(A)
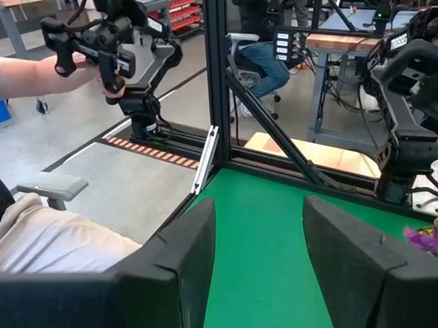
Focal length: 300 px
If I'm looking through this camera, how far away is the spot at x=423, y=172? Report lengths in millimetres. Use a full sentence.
Relative to the camera, the spot at x=423, y=172 sits at a depth of 482 millimeters.
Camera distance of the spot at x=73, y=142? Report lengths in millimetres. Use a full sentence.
The range from the camera to the spot at x=73, y=142 is 2494 millimeters.
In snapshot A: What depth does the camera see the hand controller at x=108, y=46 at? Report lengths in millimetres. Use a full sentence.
By my estimate, the hand controller at x=108, y=46 is 561 millimeters from the camera.
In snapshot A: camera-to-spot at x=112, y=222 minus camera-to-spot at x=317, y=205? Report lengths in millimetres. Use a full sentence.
How much farther the spot at x=112, y=222 is than the spot at x=317, y=205 from the camera: 1620 millimeters.
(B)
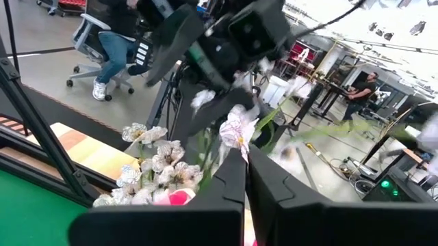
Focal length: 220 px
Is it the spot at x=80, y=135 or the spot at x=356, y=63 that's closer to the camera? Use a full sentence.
The nearer to the camera, of the spot at x=80, y=135 and the spot at x=356, y=63, is the spot at x=80, y=135.
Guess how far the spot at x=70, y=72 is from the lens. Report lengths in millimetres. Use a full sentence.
Along the camera's viewing axis, the spot at x=70, y=72 is 2508 millimeters out.
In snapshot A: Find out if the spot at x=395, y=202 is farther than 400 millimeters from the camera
Yes
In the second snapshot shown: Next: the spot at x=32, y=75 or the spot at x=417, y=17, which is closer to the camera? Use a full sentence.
Of the spot at x=32, y=75 and the spot at x=417, y=17, nearest the camera position is the spot at x=32, y=75.
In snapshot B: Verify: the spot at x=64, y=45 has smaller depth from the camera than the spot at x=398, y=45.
Yes
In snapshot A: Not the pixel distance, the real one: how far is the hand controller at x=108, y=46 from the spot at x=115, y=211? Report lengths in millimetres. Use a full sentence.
The distance separating the hand controller at x=108, y=46 and the spot at x=115, y=211 is roughly 1398 millimeters.
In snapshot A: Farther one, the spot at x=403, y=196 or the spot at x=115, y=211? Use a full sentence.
Between the spot at x=403, y=196 and the spot at x=115, y=211, the one lying at greater depth is the spot at x=115, y=211.
